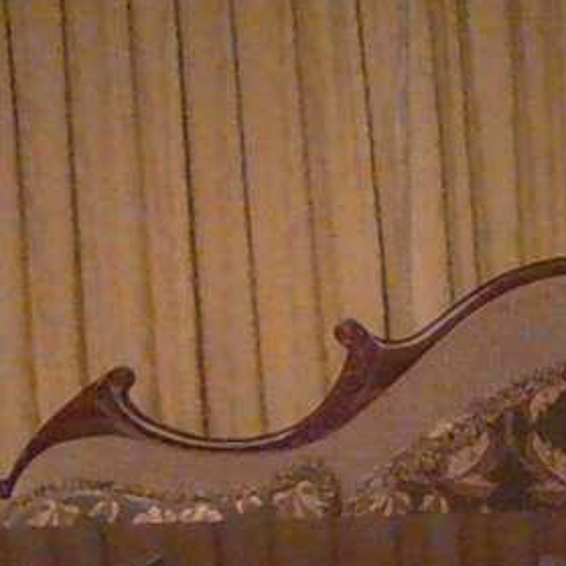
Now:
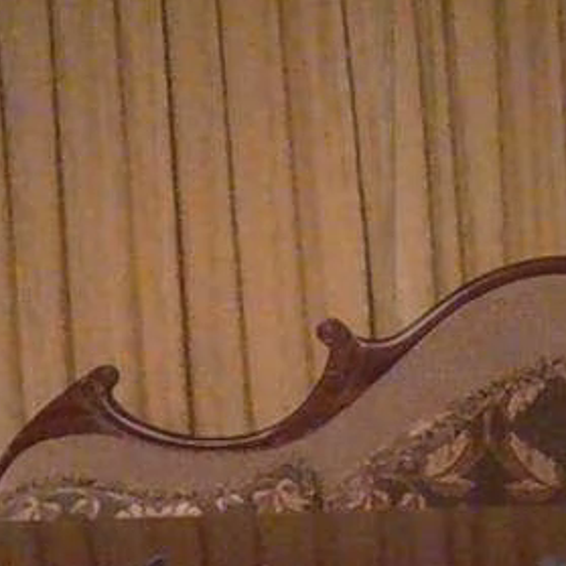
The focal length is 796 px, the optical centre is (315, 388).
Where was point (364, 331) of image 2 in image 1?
[380, 332]
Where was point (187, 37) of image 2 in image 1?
[201, 37]
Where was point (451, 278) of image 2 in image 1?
[467, 279]
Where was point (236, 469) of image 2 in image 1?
[254, 471]
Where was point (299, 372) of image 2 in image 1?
[315, 373]
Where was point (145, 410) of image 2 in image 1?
[160, 412]
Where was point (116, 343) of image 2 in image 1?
[131, 344]
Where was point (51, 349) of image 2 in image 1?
[65, 351]
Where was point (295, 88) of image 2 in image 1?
[309, 87]
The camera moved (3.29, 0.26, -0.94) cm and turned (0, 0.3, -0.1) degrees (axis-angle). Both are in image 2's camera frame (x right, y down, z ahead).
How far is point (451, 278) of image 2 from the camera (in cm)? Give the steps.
Same point in image 1: (467, 279)
Lens distortion: small
Without the rotation = (467, 279) rotated by (0, -0.3, 0.1) degrees = (463, 279)
Parallax in x = 463 - 451 = 12 px
Pixels from centre = 463 - 315 = 148 px
Depth = (focal length * move right - pixels from centre * move ahead) / parallax = (796 * 3.29 - 148 * (-0.94)) / 12 = (2618.84 - (-139.12)) / 12 = 2757.96 / 12 = 229.8 cm
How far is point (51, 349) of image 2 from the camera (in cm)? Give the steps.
Same point in image 1: (65, 351)
Lens distortion: small
Without the rotation = (65, 351) rotated by (0, -0.3, 0.1) degrees = (60, 350)
Parallax in x = 60 - 51 = 9 px, too small to triangulate
Depth ~ 247.5 cm
